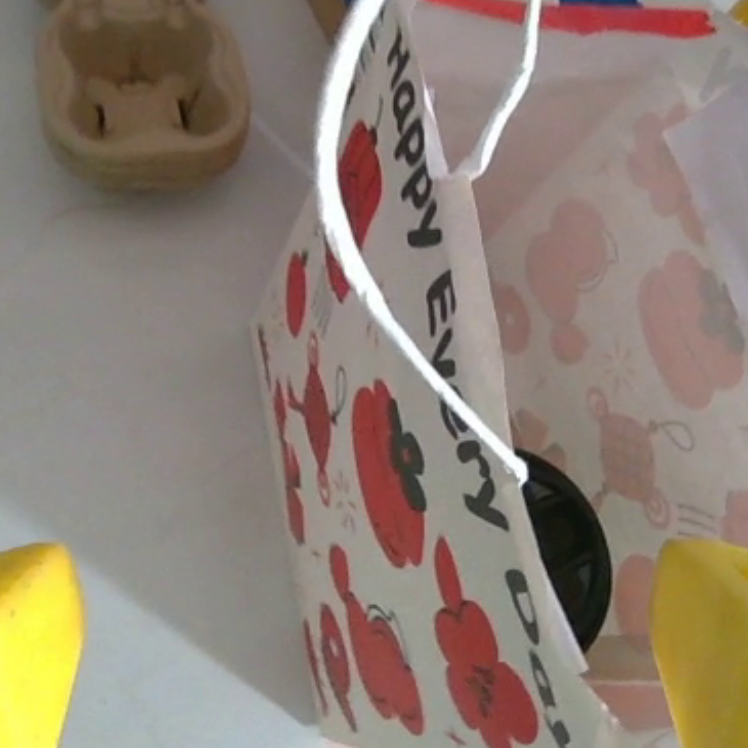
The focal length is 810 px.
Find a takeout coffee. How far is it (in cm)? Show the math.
Position in the image: (566, 542)
Endpoints: (550, 464), (598, 633)
Span in the image = √((598 - 550)² + (633 - 464)²) = 176 px
True span ≈ 6.4 cm
Distance from the camera = focal length × true span / span in the image = 810 × 6.4 / 176 = 29.5 cm
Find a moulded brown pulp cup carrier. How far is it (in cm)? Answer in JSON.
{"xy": [130, 21], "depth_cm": 43.2}
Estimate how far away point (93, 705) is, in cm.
35.1
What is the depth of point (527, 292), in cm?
38.8
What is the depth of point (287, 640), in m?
0.383
